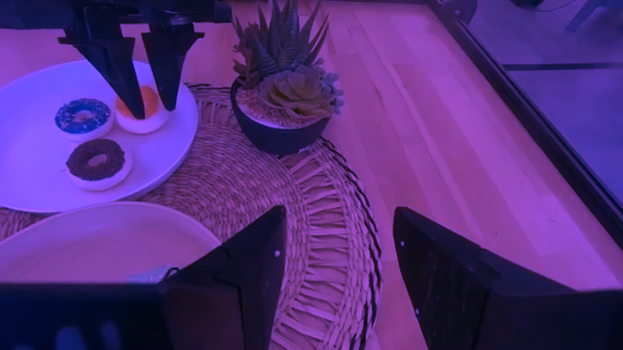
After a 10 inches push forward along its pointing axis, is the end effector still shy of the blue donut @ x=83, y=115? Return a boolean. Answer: False
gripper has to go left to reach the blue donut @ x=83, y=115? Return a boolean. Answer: True
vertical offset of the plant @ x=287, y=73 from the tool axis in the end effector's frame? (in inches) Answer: 1.6 inches up
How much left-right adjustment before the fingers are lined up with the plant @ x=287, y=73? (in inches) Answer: 1.3 inches to the left
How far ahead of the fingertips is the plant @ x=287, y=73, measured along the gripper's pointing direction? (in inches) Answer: Approx. 8.4 inches
